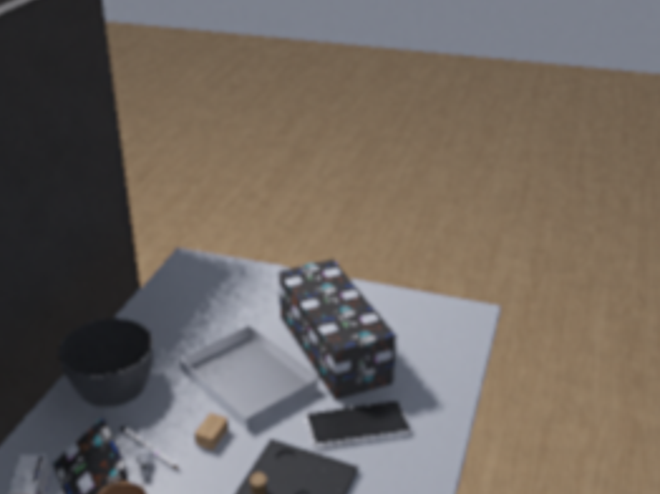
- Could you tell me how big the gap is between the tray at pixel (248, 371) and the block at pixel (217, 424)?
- 17 mm
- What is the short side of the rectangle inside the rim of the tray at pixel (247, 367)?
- 131 mm
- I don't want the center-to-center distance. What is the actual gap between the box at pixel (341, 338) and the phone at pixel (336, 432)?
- 22 mm
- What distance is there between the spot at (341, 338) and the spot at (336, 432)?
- 133 mm
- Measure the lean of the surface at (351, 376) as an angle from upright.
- 0 deg
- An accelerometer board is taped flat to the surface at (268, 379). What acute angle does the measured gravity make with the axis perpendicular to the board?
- 0 deg
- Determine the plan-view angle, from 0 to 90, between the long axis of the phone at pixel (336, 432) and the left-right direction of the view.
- 14 deg
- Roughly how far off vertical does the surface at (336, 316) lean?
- 90 deg
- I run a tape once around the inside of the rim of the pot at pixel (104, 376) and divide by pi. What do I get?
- 135 mm
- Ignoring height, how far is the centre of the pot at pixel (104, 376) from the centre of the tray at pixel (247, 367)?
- 207 mm
